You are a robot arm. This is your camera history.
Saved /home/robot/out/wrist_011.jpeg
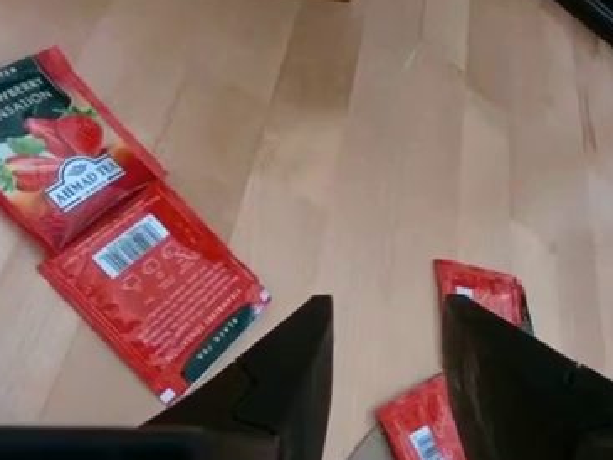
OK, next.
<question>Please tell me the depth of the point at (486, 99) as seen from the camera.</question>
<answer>The depth at the point at (486, 99) is 41.3 centimetres.</answer>
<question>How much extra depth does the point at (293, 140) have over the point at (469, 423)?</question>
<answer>Along the optical axis, the point at (293, 140) is offset behind the point at (469, 423) by 21.6 centimetres.</answer>
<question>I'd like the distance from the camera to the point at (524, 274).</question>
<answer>The camera is separated from the point at (524, 274) by 35.9 centimetres.</answer>
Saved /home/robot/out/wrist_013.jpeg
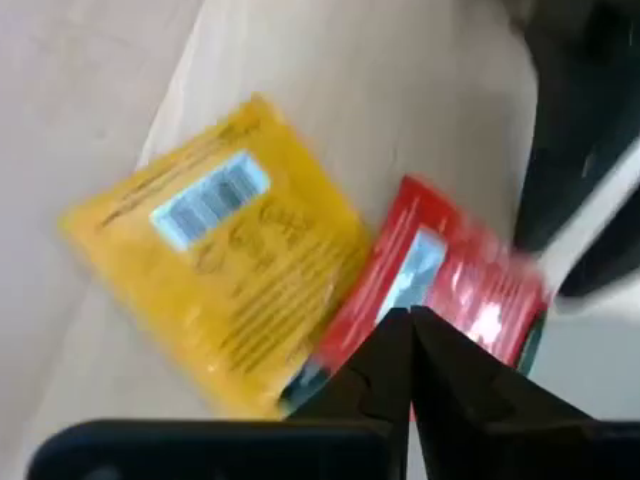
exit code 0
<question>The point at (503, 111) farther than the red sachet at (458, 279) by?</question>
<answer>Seen from the camera, the point at (503, 111) lies further off than the red sachet at (458, 279) by about 2.3 centimetres.</answer>
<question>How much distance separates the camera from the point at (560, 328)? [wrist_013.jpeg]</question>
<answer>The depth at the point at (560, 328) is 16.0 centimetres.</answer>
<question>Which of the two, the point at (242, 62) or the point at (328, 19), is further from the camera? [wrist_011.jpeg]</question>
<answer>Between the point at (242, 62) and the point at (328, 19), the greater distance from the camera belongs to the point at (328, 19).</answer>
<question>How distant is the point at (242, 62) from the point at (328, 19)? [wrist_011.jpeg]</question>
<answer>The segment joining the point at (328, 19) and the point at (242, 62) has a length of 8.4 centimetres.</answer>
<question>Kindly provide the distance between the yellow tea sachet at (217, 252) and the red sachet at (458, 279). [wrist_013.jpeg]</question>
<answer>The red sachet at (458, 279) lies at a distance from the yellow tea sachet at (217, 252) of about 7.3 centimetres.</answer>
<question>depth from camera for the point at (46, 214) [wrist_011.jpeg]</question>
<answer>The photo places the point at (46, 214) at a depth of 21.9 centimetres.</answer>
